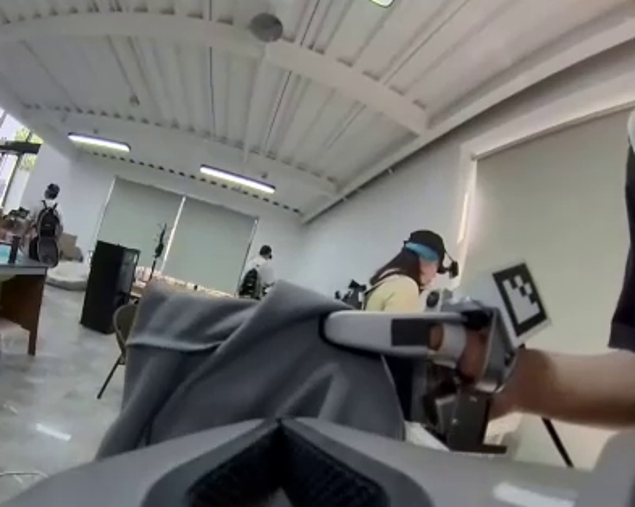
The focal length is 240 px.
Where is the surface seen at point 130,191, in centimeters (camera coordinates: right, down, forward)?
(-325.4, -126.7, 357.9)

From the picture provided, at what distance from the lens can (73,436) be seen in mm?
591

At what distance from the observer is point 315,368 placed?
152 millimetres

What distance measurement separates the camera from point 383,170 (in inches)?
113.79

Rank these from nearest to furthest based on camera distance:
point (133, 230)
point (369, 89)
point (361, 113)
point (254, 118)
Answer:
point (369, 89)
point (361, 113)
point (254, 118)
point (133, 230)

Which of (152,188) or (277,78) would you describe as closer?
(277,78)

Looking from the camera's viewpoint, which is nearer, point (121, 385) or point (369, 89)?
point (121, 385)

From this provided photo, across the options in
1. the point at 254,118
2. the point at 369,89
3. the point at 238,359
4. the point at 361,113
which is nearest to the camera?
the point at 238,359

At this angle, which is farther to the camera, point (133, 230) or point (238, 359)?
point (133, 230)

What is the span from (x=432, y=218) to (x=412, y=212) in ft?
0.910

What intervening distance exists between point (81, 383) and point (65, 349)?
595 millimetres

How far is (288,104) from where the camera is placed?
2.290 meters

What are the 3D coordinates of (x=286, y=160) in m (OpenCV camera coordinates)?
(-0.397, -1.305, 3.357)

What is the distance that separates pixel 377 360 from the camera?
0.538 feet

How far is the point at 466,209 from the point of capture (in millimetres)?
1789

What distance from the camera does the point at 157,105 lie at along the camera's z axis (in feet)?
7.908

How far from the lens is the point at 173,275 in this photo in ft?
12.232

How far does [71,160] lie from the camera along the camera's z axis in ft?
10.221

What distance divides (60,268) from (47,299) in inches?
46.24

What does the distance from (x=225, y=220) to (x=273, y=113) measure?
218.8 cm

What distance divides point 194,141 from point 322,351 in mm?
3708

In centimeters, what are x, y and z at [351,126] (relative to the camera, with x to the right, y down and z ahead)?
(36.6, -129.2, 244.2)

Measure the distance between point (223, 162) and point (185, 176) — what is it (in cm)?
107.6
